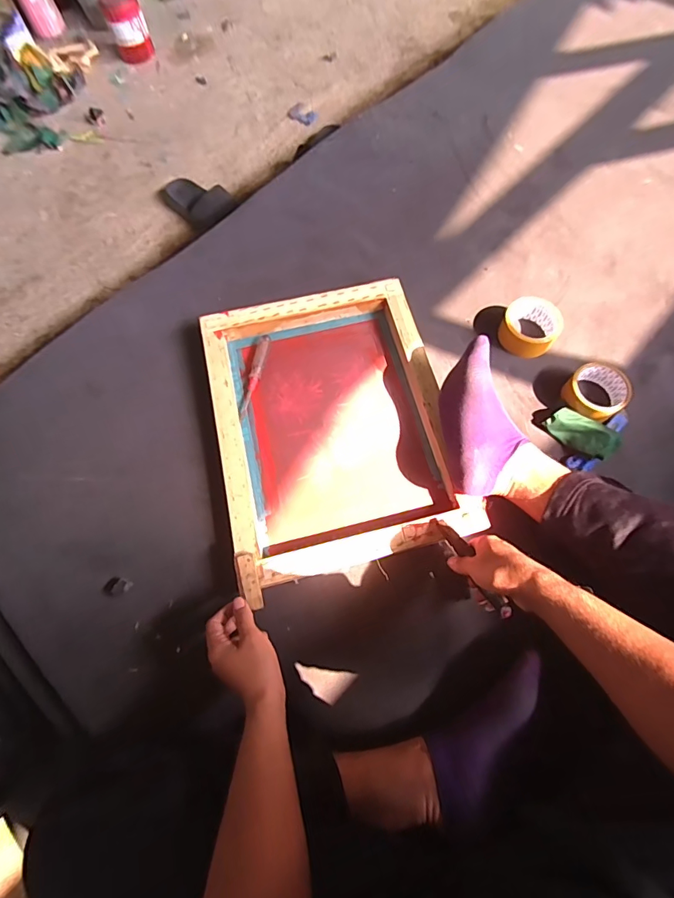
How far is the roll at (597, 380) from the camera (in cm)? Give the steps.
Endpoints: (571, 374), (626, 408)
Actual span ≈ 10.4 cm
Span in pixels = √((626 − 571)² + (408 − 374)²) = 65 px
Focal length ≈ 440 px
Distance from the camera = focal length × actual span ÷ span in pixels = 440 × 10.4 ÷ 65 = 70.4 cm
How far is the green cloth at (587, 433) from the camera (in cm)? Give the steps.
Endpoints: (546, 419), (616, 449)
Actual span ≈ 12.2 cm
Span in pixels = √((616 − 546)² + (449 − 419)²) = 76 px
Distance from the camera = focal length × actual span ÷ span in pixels = 440 × 12.2 ÷ 76 = 70.6 cm
